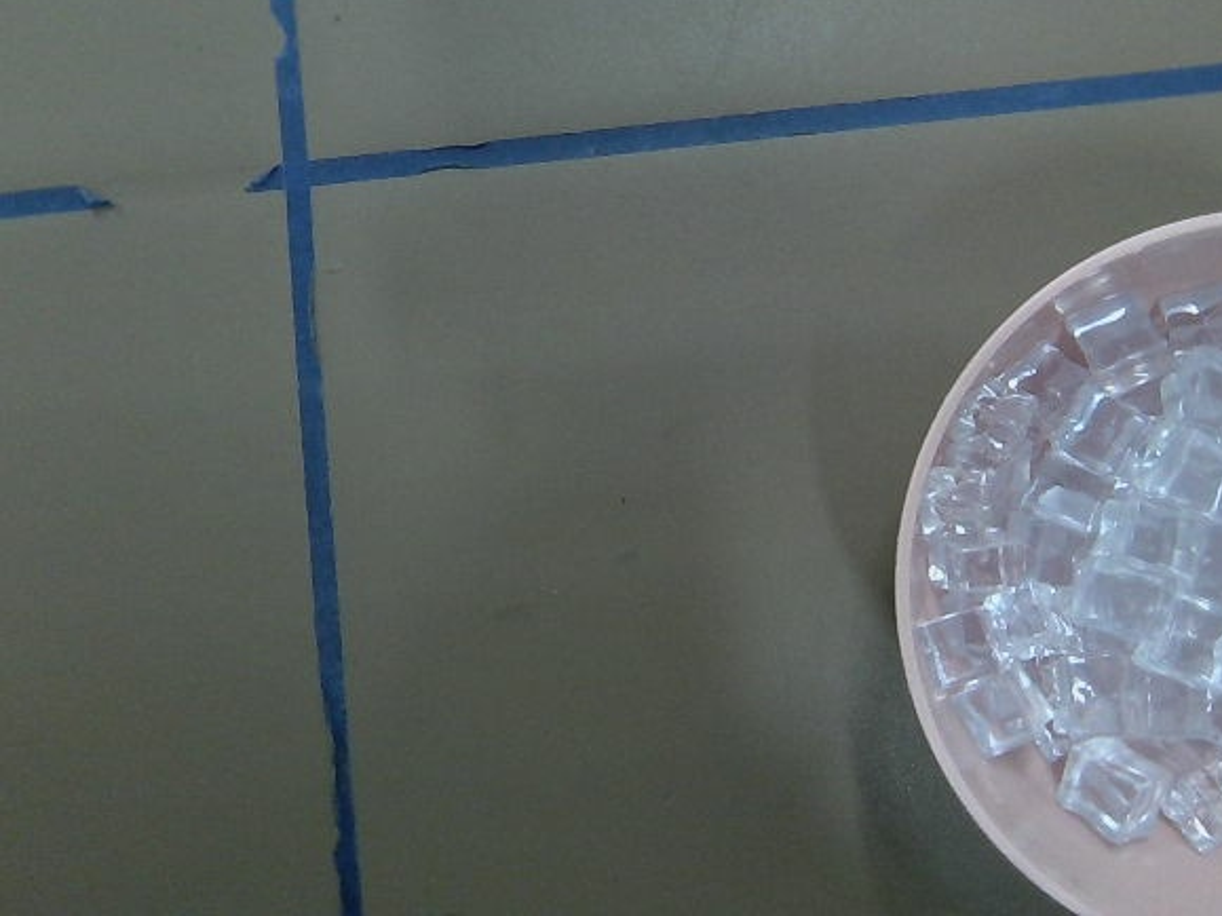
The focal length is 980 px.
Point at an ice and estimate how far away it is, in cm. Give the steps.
Location: (1113, 788)
Opposite edges: (1090, 824), (1135, 752)
Size in pixels = sqrt((1135 - 1090)^2 + (824 - 752)^2) = 85 px
Physical size: about 2.6 cm
Distance = focal length * physical size / size in pixels = 980 * 2.6 / 85 = 30.0 cm
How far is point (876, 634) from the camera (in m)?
0.36
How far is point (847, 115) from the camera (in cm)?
35.9
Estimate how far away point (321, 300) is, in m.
0.37
